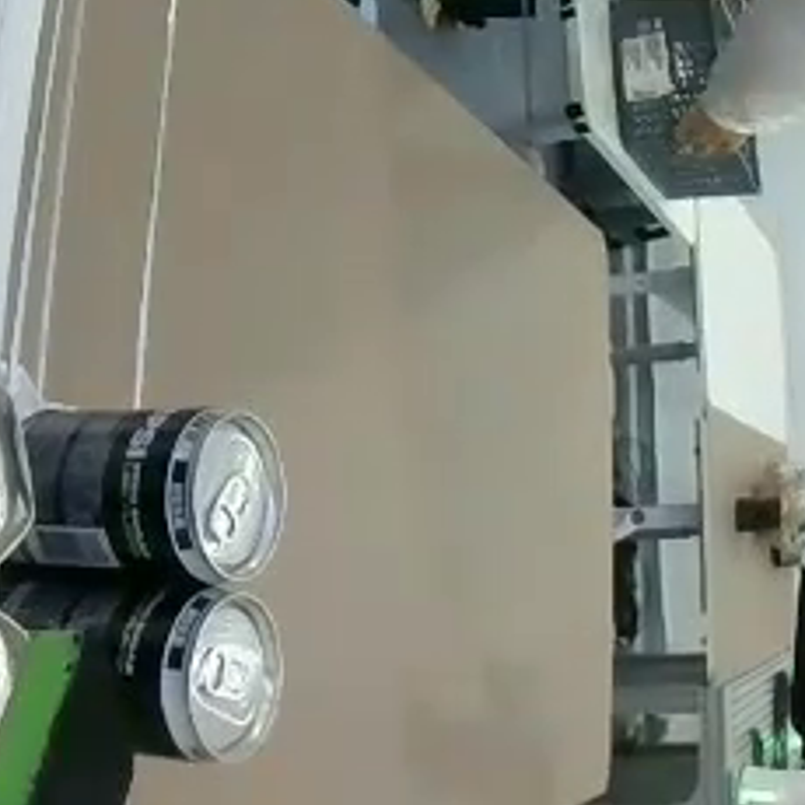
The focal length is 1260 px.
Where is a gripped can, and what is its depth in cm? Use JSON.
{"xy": [138, 488], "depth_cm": 36.9}
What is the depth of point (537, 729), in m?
1.06
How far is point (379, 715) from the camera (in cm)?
79.0
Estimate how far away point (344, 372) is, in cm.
79.0
